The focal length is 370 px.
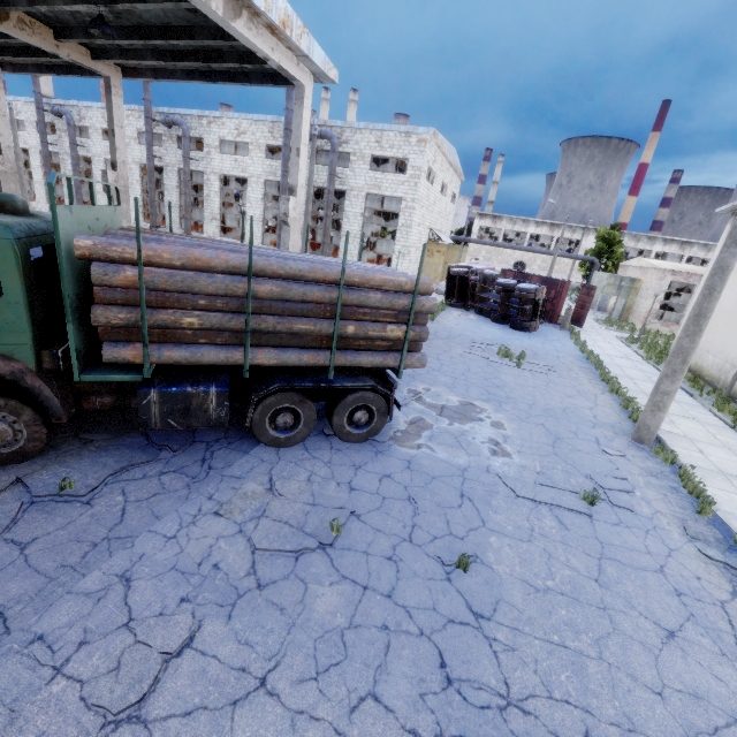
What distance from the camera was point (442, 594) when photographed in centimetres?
486

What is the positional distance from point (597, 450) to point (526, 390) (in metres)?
3.63

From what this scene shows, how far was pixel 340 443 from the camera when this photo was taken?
7.86 m

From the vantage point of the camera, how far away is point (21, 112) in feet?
121

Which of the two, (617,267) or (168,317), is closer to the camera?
(168,317)

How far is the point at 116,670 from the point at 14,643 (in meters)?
1.11

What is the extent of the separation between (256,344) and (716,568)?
8562 mm

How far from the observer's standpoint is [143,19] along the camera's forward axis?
883cm

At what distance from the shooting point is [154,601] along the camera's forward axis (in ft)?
13.9

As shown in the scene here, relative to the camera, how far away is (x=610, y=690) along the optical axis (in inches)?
160

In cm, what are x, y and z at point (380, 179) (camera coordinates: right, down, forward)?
(89, -1390, 2703)

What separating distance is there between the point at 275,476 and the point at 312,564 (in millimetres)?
1966

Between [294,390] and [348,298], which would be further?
[294,390]

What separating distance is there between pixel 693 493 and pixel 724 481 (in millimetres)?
1714

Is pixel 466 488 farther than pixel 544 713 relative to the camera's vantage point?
Yes

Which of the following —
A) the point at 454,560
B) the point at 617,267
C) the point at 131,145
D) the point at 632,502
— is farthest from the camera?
the point at 617,267

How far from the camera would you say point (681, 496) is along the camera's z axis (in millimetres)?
7945

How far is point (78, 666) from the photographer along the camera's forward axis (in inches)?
140

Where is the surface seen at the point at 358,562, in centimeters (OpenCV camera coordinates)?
(-14, 270, 514)

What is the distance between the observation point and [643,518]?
703 centimetres

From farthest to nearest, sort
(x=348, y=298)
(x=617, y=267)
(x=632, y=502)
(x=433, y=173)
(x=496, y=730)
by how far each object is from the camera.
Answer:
(x=617, y=267)
(x=433, y=173)
(x=632, y=502)
(x=348, y=298)
(x=496, y=730)

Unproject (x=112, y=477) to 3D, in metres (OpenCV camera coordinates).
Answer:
(-4.13, 1.76, 5.95)

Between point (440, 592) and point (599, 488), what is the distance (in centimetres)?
486
